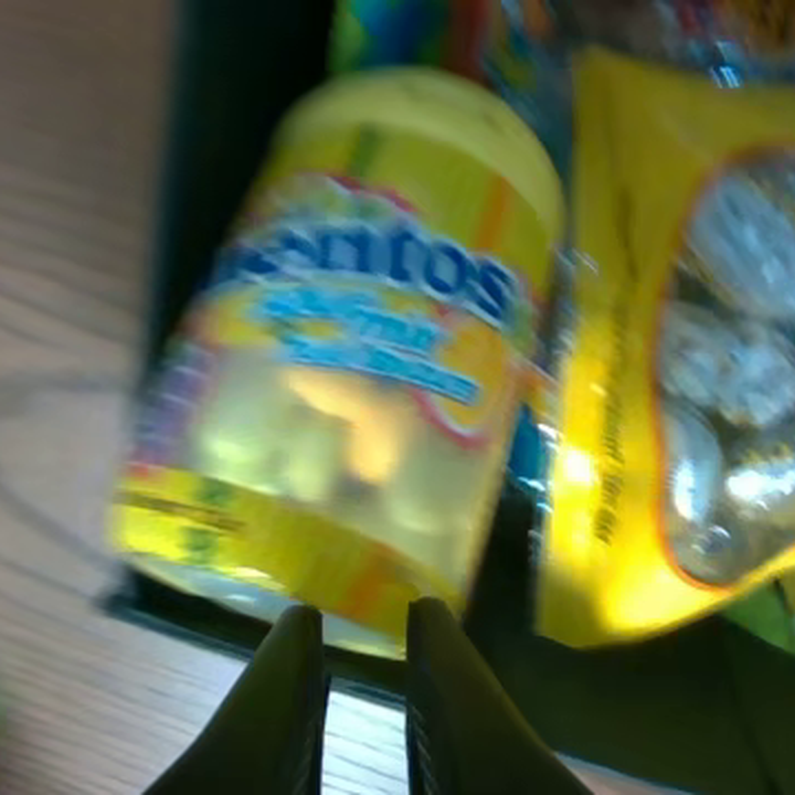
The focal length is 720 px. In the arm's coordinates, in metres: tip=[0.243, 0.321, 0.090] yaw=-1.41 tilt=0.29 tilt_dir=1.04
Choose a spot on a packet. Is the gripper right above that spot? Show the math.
Packet: pixel (308, 493)
Spot straight below the gripper: (358, 640)
Error right in the picture: about -0.008 m
Error up in the picture: about 0.020 m
Picture right, in the arm's axes = (cos(yaw), sin(yaw)) = (cos(-1.41), sin(-1.41)) = (0.160, -0.987)
Picture up, in the arm's axes = (-sin(yaw), cos(yaw)) = (0.987, 0.160)
Move = error right * picture right + error up * picture up = -0.008 * (0.160, -0.987) + 0.020 * (0.987, 0.160) = (0.018, 0.011) m
Target = tip + move = (0.243, 0.321) + (0.018, 0.011) = (0.261, 0.332) m
Distance to move = sqrt(0.018^2 + 0.011^2) = 0.021 m
Lined up (within 0.02 m)? 0.021 >= 0.02, so no
